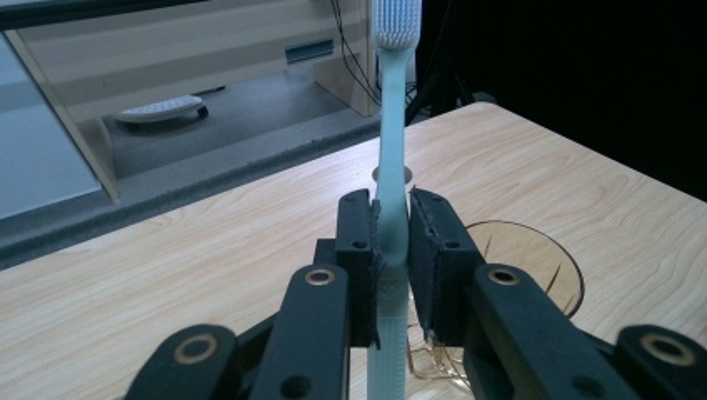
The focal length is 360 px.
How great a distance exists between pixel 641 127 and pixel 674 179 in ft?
0.57

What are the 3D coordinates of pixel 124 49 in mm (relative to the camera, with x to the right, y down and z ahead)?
(-726, -478, 1140)

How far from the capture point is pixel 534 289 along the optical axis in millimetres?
67

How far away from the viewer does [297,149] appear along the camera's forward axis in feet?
5.14

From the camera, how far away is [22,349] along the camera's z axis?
0.947ft

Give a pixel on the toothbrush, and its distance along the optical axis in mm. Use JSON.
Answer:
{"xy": [392, 157], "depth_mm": 104}

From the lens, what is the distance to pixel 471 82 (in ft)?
5.10

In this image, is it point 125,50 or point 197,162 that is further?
point 197,162

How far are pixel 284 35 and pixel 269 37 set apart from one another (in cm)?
6.0

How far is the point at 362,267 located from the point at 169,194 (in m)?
1.45

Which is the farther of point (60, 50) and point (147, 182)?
point (147, 182)

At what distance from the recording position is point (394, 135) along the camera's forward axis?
0.10m

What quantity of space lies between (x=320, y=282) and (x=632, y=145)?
1359 mm

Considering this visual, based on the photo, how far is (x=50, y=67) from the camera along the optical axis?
107.0 cm

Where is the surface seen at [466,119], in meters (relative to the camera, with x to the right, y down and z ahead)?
(0.174, -0.122, 0.551)

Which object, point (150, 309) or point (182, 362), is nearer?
point (182, 362)

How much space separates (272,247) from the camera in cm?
36.5

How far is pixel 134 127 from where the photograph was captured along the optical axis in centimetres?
177.2
